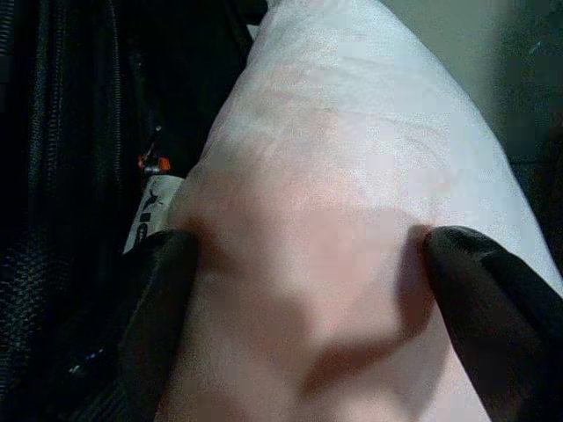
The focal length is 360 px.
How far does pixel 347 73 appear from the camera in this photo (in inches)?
5.74

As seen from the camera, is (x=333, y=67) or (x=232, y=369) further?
(x=333, y=67)

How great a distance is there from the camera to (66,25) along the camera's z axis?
0.128m

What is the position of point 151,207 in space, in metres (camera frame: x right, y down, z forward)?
(-0.053, -0.001, 0.146)

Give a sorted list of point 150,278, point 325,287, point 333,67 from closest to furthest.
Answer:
point 150,278, point 325,287, point 333,67

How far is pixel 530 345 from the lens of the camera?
2.49 inches

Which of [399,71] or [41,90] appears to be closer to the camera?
[41,90]

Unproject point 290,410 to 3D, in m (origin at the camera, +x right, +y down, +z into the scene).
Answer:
(0.002, 0.050, 0.089)

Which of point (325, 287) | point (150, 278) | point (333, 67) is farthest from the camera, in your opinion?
point (333, 67)

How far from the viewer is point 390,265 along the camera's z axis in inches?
4.00

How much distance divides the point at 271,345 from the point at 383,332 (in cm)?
3.1

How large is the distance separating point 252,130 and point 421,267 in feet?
0.228

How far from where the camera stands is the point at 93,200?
0.422 feet

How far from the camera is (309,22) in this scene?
0.568ft

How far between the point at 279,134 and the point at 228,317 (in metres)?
0.060

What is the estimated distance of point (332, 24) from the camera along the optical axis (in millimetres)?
173

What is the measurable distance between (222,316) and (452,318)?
58 mm

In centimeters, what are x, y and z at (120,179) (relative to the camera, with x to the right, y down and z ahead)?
(-6.8, -1.3, 14.9)

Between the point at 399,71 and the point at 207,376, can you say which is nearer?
the point at 207,376

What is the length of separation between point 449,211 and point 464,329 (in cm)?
4.6

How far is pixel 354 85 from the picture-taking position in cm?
14.1

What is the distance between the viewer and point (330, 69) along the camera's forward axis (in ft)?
0.479

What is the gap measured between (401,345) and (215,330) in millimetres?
50
